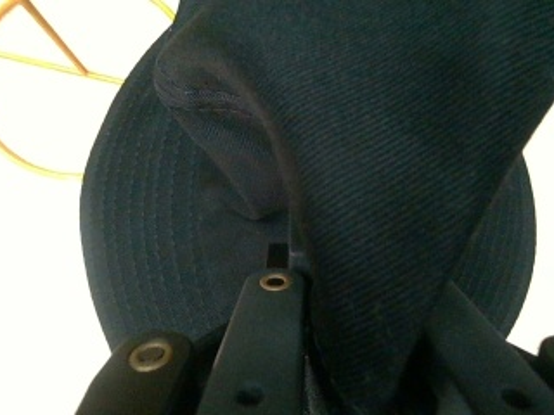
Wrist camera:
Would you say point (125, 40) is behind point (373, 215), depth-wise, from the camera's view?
yes

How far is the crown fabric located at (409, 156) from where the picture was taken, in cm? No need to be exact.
about 7 centimeters

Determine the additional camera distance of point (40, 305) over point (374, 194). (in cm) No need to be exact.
about 18 centimeters

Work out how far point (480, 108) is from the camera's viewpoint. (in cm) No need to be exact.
about 7 centimeters

